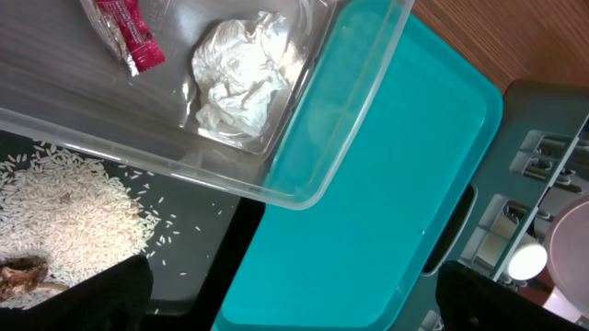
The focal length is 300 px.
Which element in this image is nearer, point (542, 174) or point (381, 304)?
point (542, 174)

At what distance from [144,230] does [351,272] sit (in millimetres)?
271

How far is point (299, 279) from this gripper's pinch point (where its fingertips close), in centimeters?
30.1

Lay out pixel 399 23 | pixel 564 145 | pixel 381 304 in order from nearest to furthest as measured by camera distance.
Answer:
pixel 399 23 → pixel 564 145 → pixel 381 304

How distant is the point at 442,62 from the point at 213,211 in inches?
12.51

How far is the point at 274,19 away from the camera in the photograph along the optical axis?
214 mm

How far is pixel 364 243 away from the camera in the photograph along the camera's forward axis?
0.406 metres

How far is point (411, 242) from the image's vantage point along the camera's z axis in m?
0.448

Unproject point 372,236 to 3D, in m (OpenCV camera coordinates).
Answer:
(0.105, 0.096, 0.408)

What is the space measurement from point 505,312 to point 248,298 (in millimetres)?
330

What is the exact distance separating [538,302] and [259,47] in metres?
0.526

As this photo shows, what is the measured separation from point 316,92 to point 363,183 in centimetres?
14.3

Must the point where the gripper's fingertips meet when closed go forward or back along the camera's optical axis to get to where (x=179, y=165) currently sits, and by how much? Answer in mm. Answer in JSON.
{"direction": "forward", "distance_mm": 80}

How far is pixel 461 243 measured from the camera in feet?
1.391

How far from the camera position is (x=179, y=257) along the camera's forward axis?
0.300 m

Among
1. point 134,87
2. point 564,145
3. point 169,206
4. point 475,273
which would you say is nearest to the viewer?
point 475,273

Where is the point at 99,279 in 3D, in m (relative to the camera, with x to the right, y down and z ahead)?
(-0.049, 0.028, 0.073)

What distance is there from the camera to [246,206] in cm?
30.5

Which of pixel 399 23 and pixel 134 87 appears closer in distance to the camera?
pixel 399 23

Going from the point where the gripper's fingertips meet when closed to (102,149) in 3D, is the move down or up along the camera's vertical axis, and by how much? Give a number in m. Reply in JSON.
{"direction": "up", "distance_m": 0.043}

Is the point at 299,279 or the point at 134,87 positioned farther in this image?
the point at 299,279

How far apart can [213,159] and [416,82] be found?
25.2cm

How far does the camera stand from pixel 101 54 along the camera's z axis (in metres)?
0.223

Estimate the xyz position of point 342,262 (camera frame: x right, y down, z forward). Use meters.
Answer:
(0.063, 0.129, 0.400)

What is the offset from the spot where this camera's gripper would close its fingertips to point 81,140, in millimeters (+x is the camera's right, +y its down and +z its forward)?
(-108, -47, 55)

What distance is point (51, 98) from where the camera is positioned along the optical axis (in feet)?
0.706

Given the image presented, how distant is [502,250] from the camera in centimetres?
38.7
